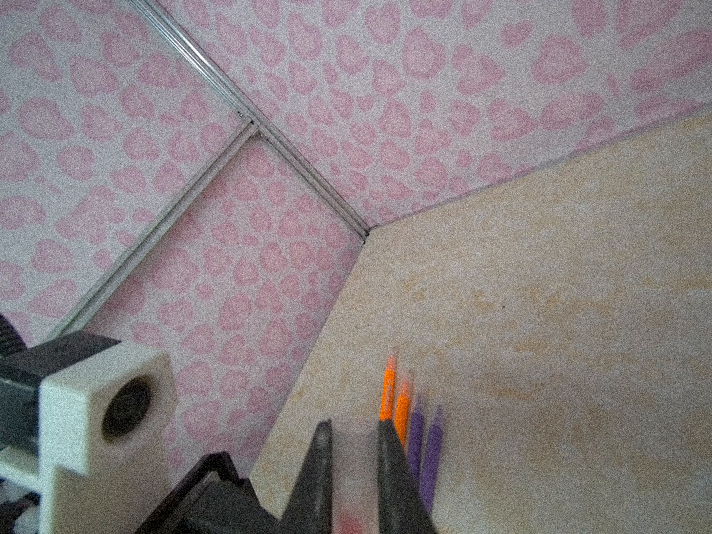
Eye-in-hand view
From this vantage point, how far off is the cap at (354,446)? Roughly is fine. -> 3 inches.
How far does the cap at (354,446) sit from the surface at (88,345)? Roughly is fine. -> 4 inches.
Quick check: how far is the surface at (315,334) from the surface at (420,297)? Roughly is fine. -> 15 inches.
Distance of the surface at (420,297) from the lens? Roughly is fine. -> 20 inches.
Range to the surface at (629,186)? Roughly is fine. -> 14 inches.
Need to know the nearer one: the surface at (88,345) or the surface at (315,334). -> The surface at (88,345).
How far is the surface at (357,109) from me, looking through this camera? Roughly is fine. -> 24 inches.
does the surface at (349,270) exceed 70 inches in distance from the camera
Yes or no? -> No.
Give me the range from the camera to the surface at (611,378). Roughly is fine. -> 11 inches.
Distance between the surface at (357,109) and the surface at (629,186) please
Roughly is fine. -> 18 inches.
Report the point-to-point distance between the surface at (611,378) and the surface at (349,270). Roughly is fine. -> 26 inches.
